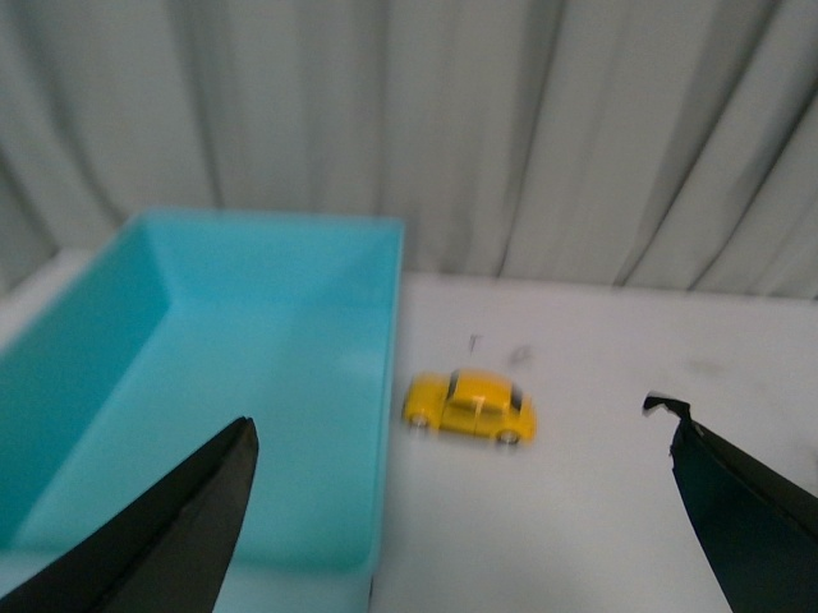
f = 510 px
Distance the end effector must still advance to draw even with the toy @ [476, 402] in cm? A rough figure will do. Number only.
Answer: 22
What lateral offset separates the toy @ [476, 402] from the gripper's fingertips in cm? A rough figure will do.
Answer: 4 right
